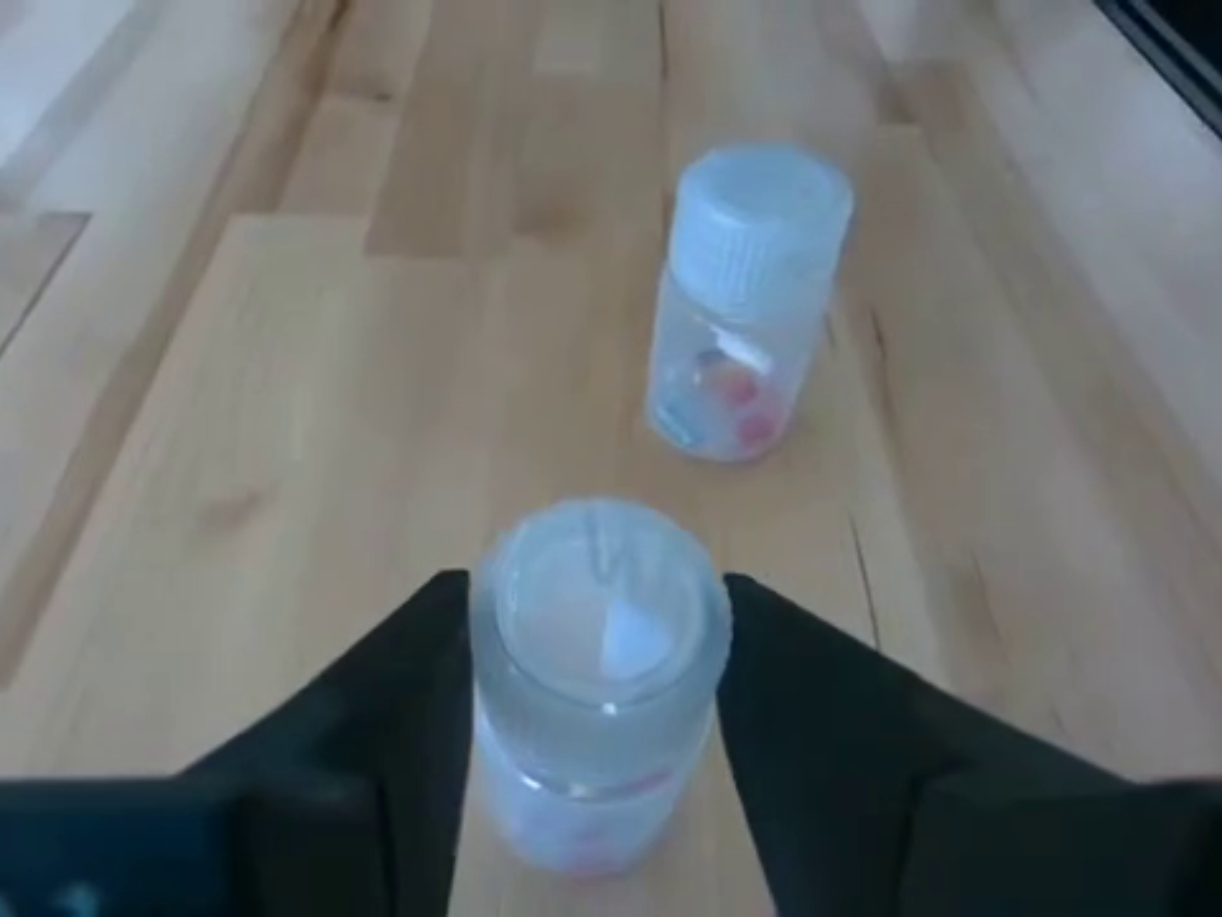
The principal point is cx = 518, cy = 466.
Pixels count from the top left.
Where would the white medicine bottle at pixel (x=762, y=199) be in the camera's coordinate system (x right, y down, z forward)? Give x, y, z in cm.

[5.1, -5.5, 17.1]

